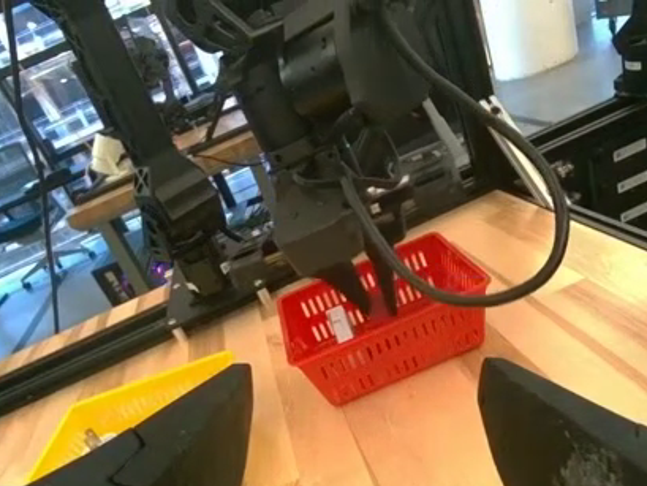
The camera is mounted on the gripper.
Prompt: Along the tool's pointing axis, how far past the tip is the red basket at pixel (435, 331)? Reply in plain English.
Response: The axial distance from the jaws to the red basket at pixel (435, 331) is 0.237 meters.

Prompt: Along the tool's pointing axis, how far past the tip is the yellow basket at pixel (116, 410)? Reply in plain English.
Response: The axial distance from the jaws to the yellow basket at pixel (116, 410) is 0.264 meters.

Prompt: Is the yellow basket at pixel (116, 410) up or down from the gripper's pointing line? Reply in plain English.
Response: To aim directly at the yellow basket at pixel (116, 410), the end effector must shift, in its own frame, down.

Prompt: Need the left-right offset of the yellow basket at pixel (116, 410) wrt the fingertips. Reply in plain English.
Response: Measured left/right from the fingertips, the yellow basket at pixel (116, 410) sits 0.182 meters left.

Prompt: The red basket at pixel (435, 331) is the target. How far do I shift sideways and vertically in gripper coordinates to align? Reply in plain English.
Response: In the gripper frame, pointing the fingers straight at the red basket at pixel (435, 331) calls for a shift of 0.068 meters right and 0.097 meters down.

